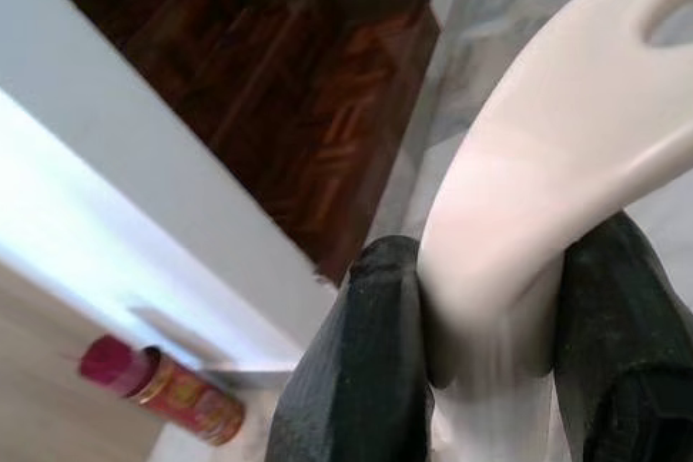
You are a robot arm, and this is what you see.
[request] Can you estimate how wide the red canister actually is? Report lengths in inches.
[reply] 3.4
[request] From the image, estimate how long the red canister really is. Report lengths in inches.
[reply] 12.1
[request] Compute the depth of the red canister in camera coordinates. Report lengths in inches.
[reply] 37.4
